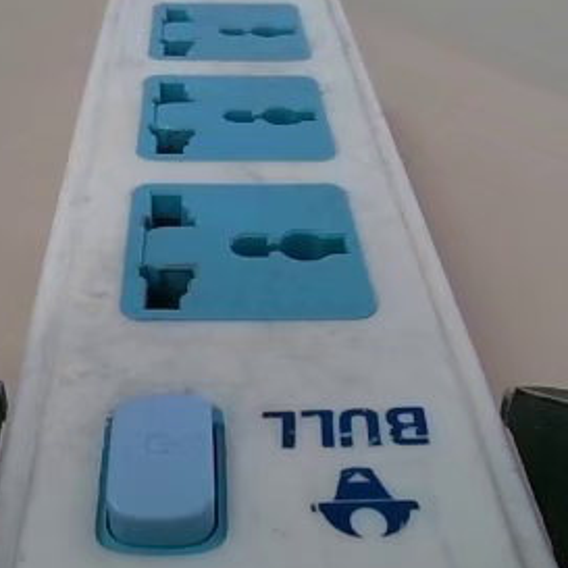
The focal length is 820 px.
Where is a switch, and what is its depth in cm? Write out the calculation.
Pixel: (163, 475)
Edges: (102, 473), (217, 473)
Size in pixels = 217 - 102 = 115 px
True size ≈ 1.1 cm
Distance from the camera = focal length * true size / size in pixels = 820 * 1.1 / 115 = 7.8 cm
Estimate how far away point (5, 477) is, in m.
0.08
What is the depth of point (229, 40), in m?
0.17
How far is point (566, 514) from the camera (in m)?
0.09
